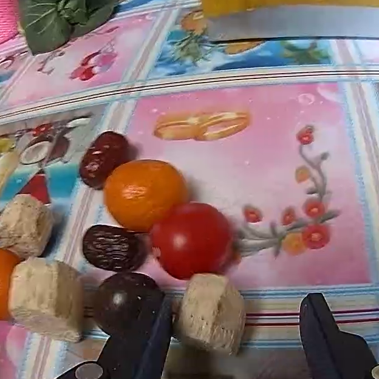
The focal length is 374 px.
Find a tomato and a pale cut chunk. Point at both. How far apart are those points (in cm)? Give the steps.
Tomato: at (192, 241), depth ≈ 13.2 cm
Pale cut chunk: at (210, 320), depth ≈ 11.7 cm
Gap in the image plane ≈ 2.5 cm
Depth gap = 13.2 - 11.7 = 1.5 cm
Distance = √(gap in the image plane² + depth gap²) = √(2.5² + 1.5²) = 2.9 cm
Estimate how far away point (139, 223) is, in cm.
14.8
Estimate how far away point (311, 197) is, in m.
0.163
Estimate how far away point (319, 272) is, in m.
0.141
